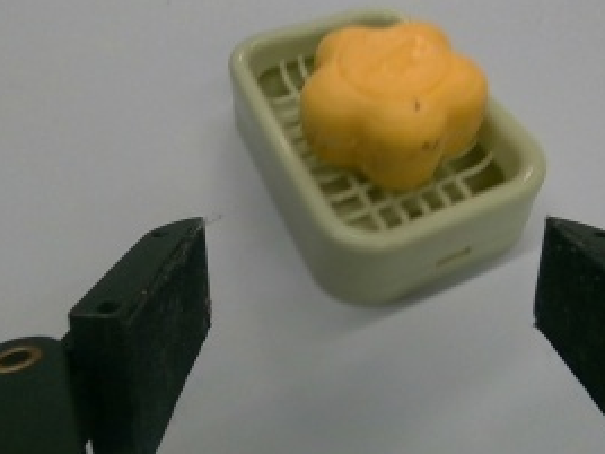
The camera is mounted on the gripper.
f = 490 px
Width-wise, the yellow flower-shaped soap bar at x=396, y=91 comes in at 6.1 cm.
The Euclidean distance from the yellow flower-shaped soap bar at x=396, y=91 to the pale green soap dish at x=384, y=240 measures 4.8 cm.
The distance from the camera to the pale green soap dish at x=384, y=240 is 14.8 cm.
The depth at the yellow flower-shaped soap bar at x=396, y=91 is 15.5 cm.
